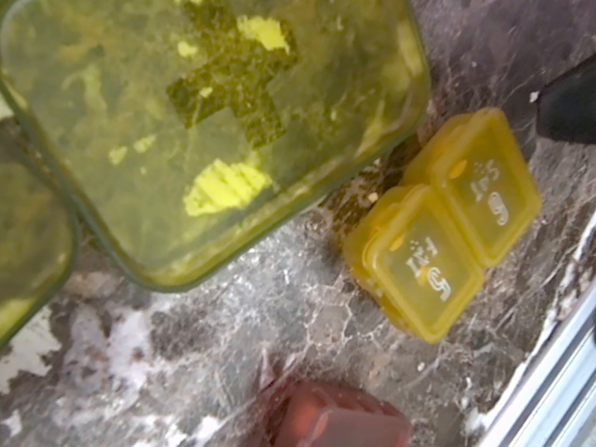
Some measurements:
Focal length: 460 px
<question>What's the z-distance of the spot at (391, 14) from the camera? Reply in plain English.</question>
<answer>Measured from the camera, the spot at (391, 14) is 0.139 m away.</answer>
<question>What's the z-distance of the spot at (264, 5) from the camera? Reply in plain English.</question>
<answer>Measured from the camera, the spot at (264, 5) is 0.121 m away.</answer>
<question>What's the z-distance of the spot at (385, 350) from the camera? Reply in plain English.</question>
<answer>Measured from the camera, the spot at (385, 350) is 0.162 m away.</answer>
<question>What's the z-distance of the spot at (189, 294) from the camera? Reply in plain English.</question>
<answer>Measured from the camera, the spot at (189, 294) is 0.126 m away.</answer>
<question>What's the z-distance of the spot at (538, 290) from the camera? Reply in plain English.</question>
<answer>Measured from the camera, the spot at (538, 290) is 0.196 m away.</answer>
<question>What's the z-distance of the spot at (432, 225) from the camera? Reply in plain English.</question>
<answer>Measured from the camera, the spot at (432, 225) is 0.129 m away.</answer>
